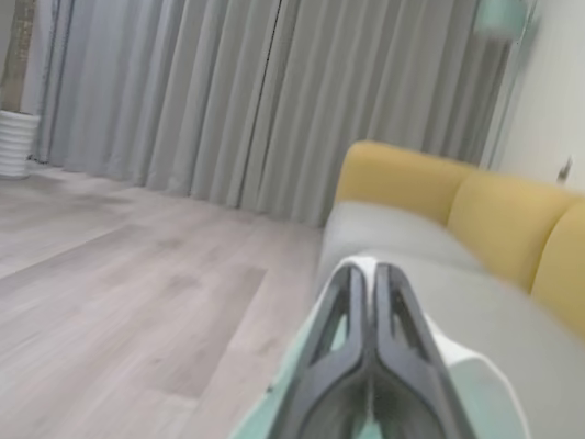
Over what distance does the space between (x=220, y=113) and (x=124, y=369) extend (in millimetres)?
2620

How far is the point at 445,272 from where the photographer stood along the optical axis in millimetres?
1415

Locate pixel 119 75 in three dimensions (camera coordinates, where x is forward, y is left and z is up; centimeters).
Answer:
(374.2, 112.9, 95.2)

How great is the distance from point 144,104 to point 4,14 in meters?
0.90

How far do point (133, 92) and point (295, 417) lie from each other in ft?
12.86

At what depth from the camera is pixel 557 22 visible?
275.8 cm

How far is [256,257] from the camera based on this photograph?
2.60m

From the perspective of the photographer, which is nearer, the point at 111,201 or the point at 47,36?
the point at 111,201

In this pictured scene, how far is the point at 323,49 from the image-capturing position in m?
3.62

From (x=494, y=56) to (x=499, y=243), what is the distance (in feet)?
6.96

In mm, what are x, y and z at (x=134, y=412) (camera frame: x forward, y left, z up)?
(1166, 330, -407)

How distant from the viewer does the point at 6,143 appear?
119.53 inches

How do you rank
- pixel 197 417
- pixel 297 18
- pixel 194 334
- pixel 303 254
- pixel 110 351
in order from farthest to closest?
pixel 297 18, pixel 303 254, pixel 194 334, pixel 110 351, pixel 197 417

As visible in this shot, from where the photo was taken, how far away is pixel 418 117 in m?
3.64

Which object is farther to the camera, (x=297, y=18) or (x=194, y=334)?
(x=297, y=18)

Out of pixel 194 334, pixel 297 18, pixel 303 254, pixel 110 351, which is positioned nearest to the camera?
pixel 110 351

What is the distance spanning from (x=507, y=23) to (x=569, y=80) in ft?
2.33

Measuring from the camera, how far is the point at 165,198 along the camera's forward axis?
11.719 ft

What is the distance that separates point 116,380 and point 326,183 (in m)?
2.62

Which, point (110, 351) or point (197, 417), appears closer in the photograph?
point (197, 417)

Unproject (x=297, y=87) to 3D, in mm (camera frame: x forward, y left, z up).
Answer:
(3669, -45, 890)

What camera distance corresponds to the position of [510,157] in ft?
9.88

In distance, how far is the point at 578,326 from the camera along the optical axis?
126.1 cm
